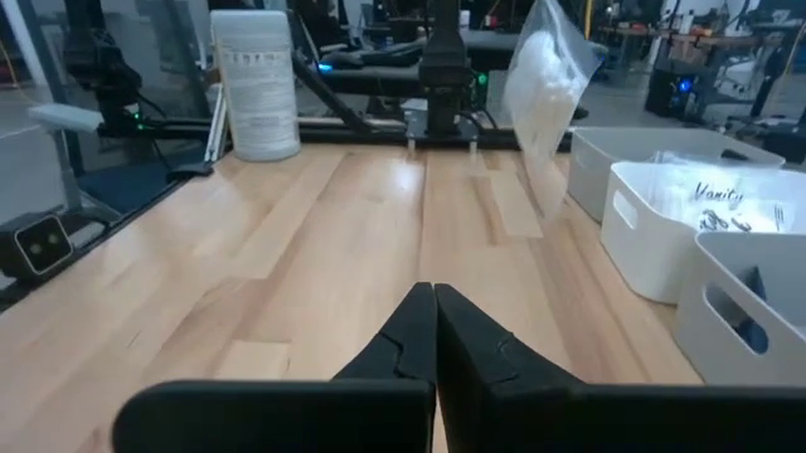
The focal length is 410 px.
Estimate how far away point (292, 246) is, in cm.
42.4
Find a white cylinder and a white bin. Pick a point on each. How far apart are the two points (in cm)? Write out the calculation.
White cylinder: at (249, 32), depth ≈ 55.9 cm
White bin: at (707, 142), depth ≈ 53.1 cm
Gap across the image ≈ 63.1 cm
Depth gap = 55.9 - 53.1 = 2.8 cm
Distance = √(gap across the image² + depth gap²) = √(63.1² + 2.8²) = 63.2 cm
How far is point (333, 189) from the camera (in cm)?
55.5
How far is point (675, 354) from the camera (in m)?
0.297
